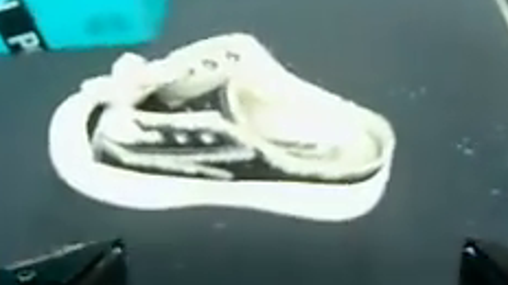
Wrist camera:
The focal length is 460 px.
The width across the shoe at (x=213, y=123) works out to 4.8 in.
